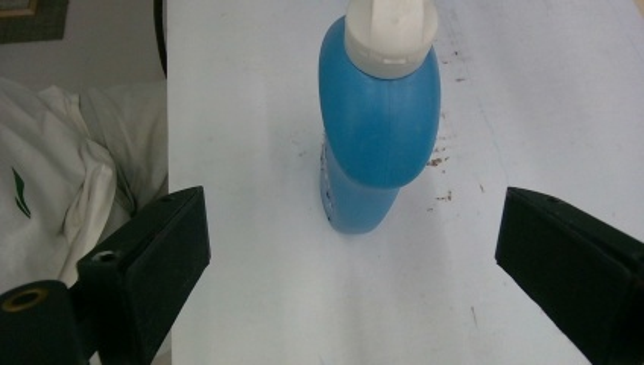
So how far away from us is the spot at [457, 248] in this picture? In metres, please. About 0.278 metres from the camera.
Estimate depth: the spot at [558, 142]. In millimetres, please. Roughly 307 millimetres.
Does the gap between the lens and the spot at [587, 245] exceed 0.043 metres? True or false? True
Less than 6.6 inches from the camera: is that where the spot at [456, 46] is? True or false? False
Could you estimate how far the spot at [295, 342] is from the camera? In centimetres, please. The depth is 25.7 centimetres.
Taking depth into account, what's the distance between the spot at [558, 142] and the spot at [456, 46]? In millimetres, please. approx 136 millimetres
